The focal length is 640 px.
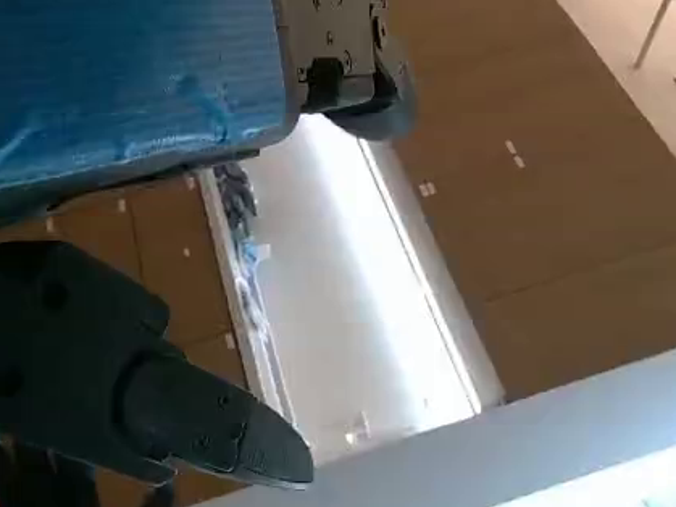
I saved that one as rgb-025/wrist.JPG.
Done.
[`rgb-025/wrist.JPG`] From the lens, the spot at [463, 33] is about 2.53 m away.
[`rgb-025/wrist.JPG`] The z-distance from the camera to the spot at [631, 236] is 1.98 m.
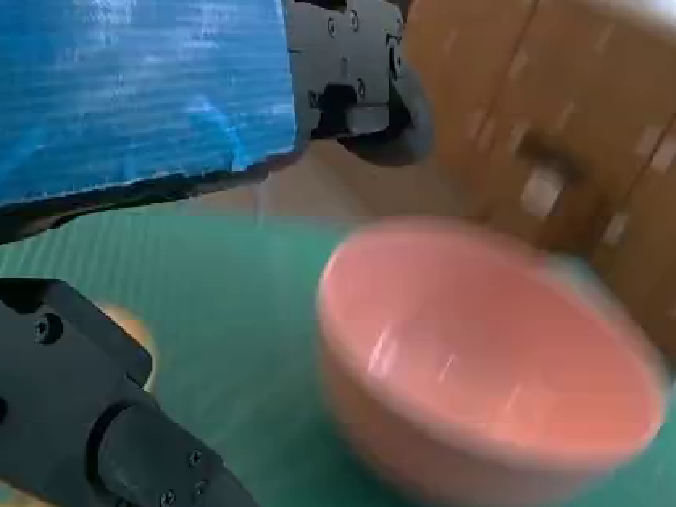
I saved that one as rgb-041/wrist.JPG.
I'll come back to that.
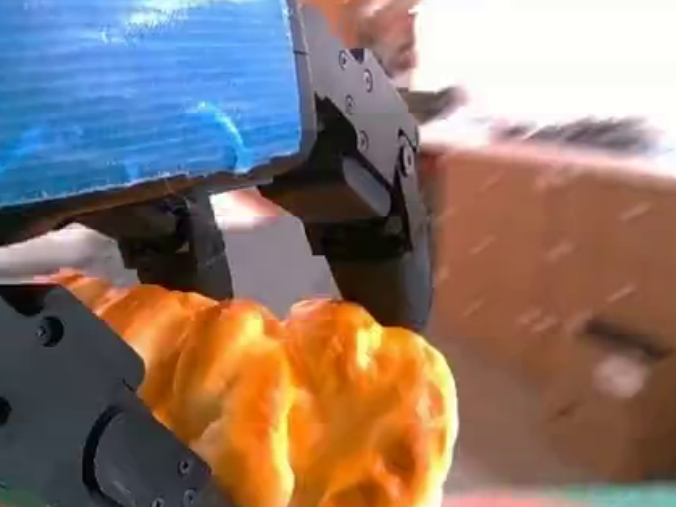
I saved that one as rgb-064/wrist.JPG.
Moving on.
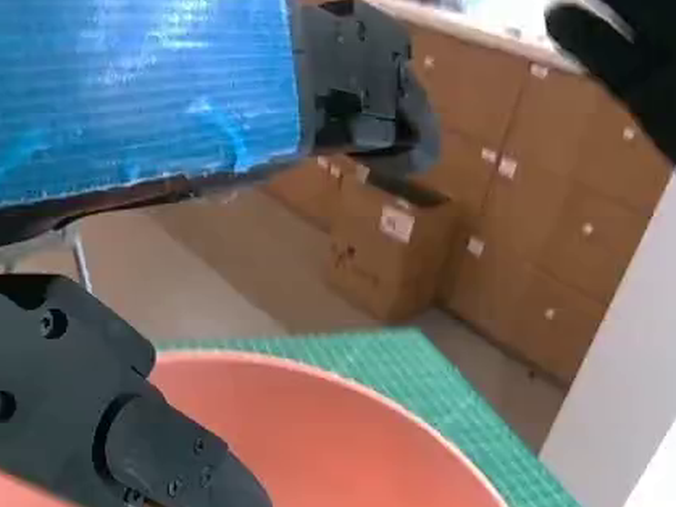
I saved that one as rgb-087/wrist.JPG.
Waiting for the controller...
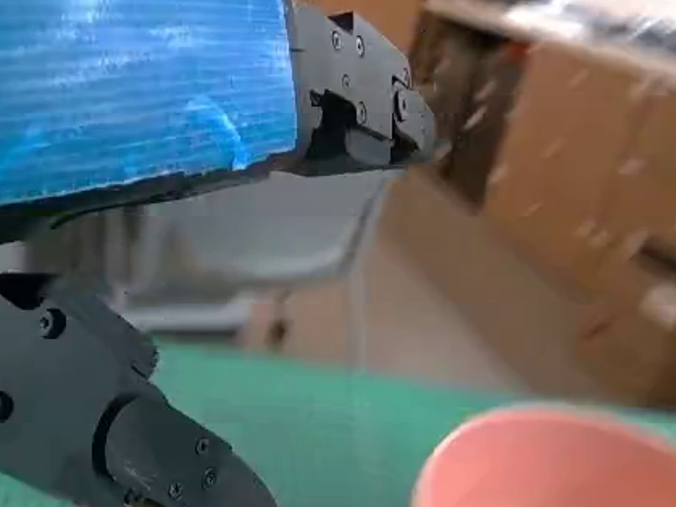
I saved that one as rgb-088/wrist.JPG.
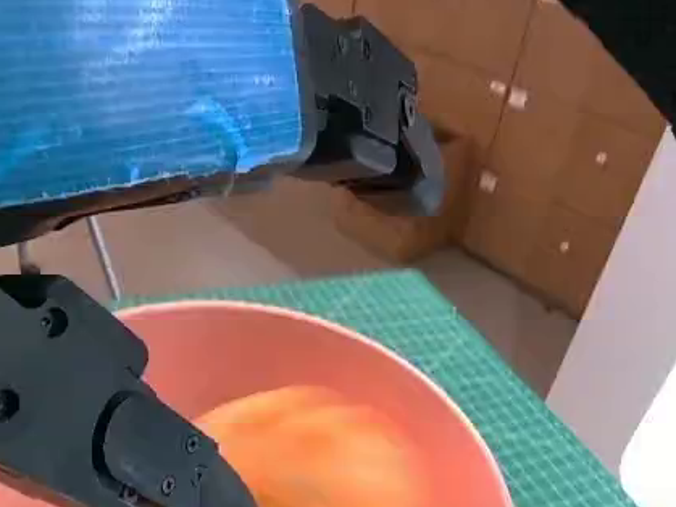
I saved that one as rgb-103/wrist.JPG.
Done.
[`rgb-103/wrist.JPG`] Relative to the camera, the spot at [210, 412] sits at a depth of 0.28 m.
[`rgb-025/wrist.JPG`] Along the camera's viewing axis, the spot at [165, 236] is 2.24 m out.
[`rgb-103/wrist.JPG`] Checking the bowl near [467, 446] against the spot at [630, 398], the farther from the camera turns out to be the spot at [630, 398].
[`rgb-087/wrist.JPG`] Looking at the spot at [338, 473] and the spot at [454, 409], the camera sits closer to the spot at [338, 473].
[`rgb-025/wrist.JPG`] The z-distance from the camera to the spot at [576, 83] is 2.32 m.
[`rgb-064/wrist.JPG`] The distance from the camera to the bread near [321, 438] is 0.14 m.
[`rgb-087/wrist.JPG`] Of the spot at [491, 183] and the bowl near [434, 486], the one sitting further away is the spot at [491, 183].
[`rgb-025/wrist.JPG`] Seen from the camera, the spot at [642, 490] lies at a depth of 1.10 m.
